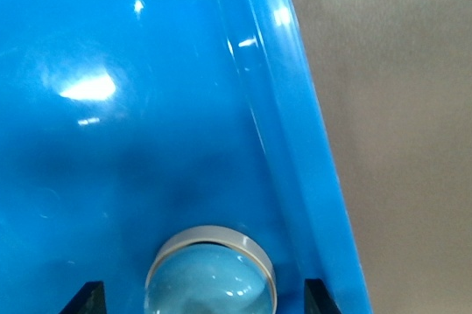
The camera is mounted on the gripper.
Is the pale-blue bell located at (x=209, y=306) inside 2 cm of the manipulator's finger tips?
no
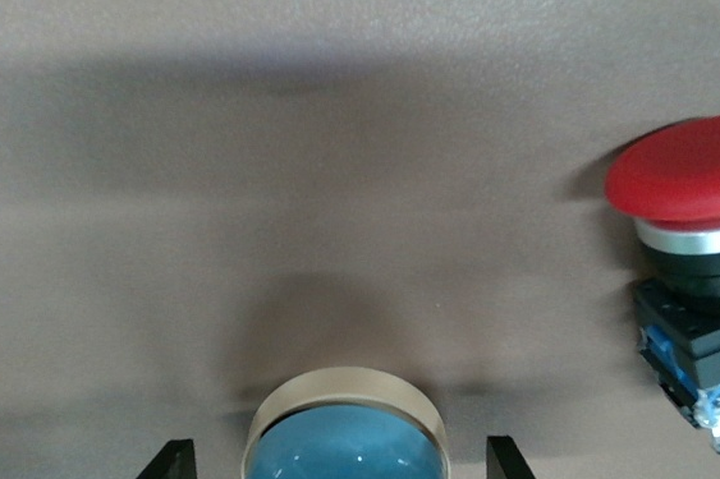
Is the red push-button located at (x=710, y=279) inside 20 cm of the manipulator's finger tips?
yes
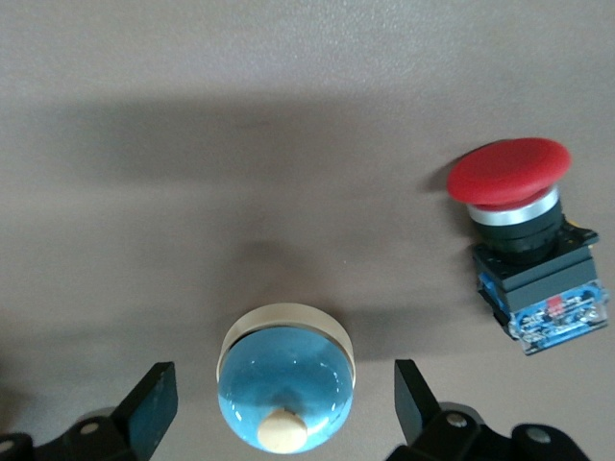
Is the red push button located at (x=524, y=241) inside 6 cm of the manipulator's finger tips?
no
